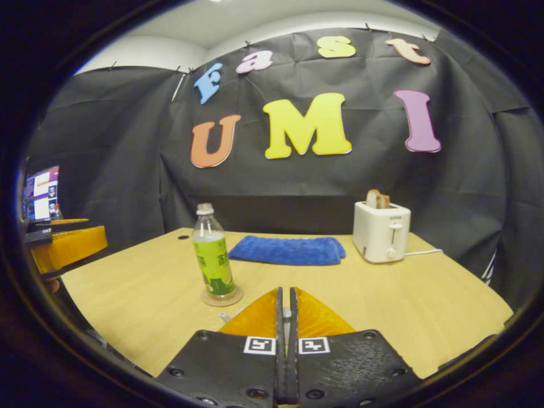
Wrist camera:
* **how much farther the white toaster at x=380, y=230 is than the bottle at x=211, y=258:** 11.1 centimetres
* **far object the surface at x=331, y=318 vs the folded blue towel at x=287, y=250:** the folded blue towel at x=287, y=250
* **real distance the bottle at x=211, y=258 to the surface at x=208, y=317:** 12.7 centimetres
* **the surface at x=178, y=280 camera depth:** 38.3 centimetres
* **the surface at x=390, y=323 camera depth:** 18.4 centimetres
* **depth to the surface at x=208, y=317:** 24.8 centimetres
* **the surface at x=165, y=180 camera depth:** 101.0 centimetres
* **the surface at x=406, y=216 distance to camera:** 37.2 centimetres
